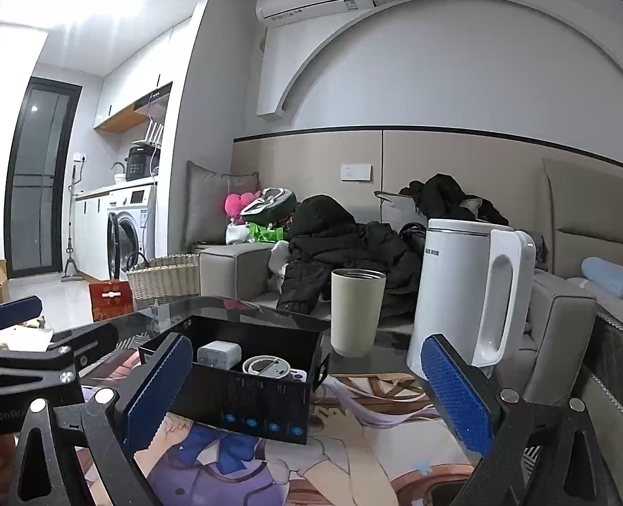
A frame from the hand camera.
Question: Is the spot at column 299, row 440 farther from the camera than the spot at column 139, row 156, or is it the other way around?
a. the spot at column 139, row 156 b. the spot at column 299, row 440
Answer: a

Question: How far apart, point to point, are the spot at column 299, row 440 and the spot at column 210, row 212?
a. 290 cm b. 145 cm
Answer: b

Question: Camera-to-spot at column 210, row 212 range?
a. 39 cm b. 149 cm c. 294 cm d. 76 cm
Answer: b

Question: Let me know the depth of the spot at column 288, row 165.
a. 166 cm b. 83 cm c. 21 cm d. 42 cm
Answer: a

